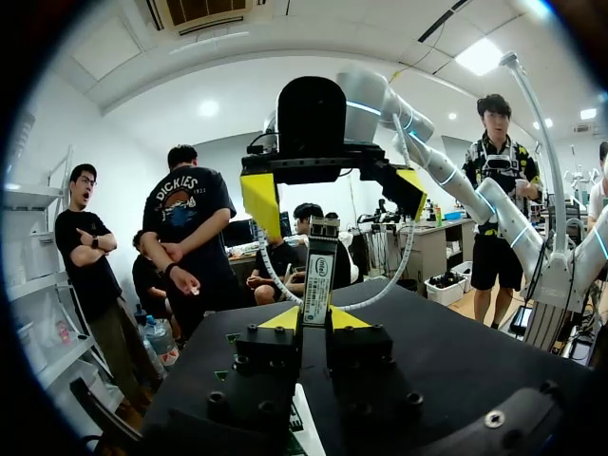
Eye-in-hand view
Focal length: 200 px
Roughly how far is point 313,159 from point 434,115 in the actual scene? Reply in plain English.

Between point 313,159 and point 434,115, the distance is 411.1 centimeters.

I'd like the distance from the camera to the optical module at 315,275. Reply in plain English.

Along the camera's viewing axis, the optical module at 315,275 is 10.0 centimeters out.

Distance between the optical module at 315,275 and point 446,264 please
Reply in plain English.

From the optical module at 315,275 to point 446,264 it is 226.0 centimeters.

Judge whether point 313,159 lies more than 9.3 centimeters away from the camera.

Yes.

Work out how far point 209,188 is from point 322,262. Reply in plain English.

The Euclidean distance from point 209,188 to point 322,262 measures 84.9 centimeters.

In this photo, does point 408,351 lie less than 20 centimeters from the point the shot was taken from?

No.

What's the spatial distance between point 215,151 and point 408,351? Reply in plain English.

The distance from point 215,151 to point 408,351 is 342.5 centimeters.

Please tell me whether point 215,151 or point 322,262 is farther from the camera. Reply in plain English.

Comparing point 215,151 with point 322,262, the object at greater depth is point 215,151.

